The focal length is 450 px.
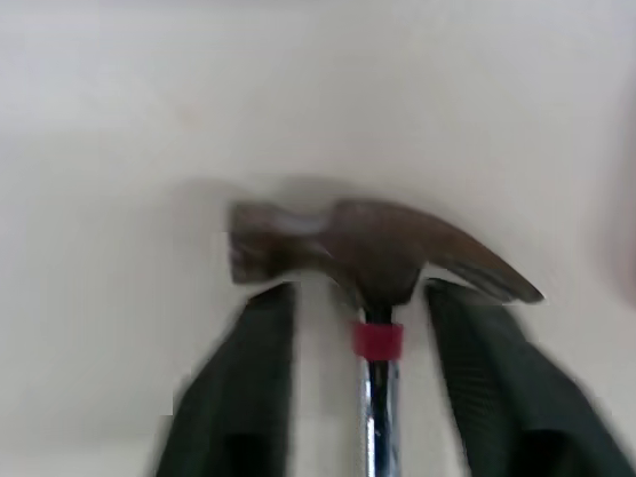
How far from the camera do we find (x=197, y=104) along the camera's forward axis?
11.2 cm

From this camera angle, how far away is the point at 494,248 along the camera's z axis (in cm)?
11.3

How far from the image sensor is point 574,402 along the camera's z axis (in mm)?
63

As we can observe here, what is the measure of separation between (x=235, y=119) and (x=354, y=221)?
4.2cm

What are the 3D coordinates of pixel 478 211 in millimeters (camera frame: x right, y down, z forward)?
(41, -7, 114)

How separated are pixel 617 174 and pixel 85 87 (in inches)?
5.51

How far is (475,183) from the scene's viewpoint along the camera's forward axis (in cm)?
11.5

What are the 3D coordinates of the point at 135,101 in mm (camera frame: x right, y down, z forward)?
(-45, -34, 111)

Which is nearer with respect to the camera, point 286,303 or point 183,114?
point 286,303

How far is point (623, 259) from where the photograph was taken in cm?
11.8

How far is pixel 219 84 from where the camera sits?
11.3 centimetres

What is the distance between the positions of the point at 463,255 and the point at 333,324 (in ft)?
0.110

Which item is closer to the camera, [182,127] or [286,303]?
[286,303]

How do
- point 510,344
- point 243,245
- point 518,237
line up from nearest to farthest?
1. point 510,344
2. point 243,245
3. point 518,237

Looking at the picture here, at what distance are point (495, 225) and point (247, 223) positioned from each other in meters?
0.064

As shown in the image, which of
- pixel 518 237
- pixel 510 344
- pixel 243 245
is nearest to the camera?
pixel 510 344

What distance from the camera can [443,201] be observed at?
113 mm

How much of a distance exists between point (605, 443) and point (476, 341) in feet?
0.073

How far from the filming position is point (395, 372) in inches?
3.84

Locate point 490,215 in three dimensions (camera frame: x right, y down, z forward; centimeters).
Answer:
(4.4, -0.6, 11.4)

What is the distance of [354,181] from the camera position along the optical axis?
11.2cm

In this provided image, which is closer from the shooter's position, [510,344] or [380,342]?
[510,344]

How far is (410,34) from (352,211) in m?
0.056
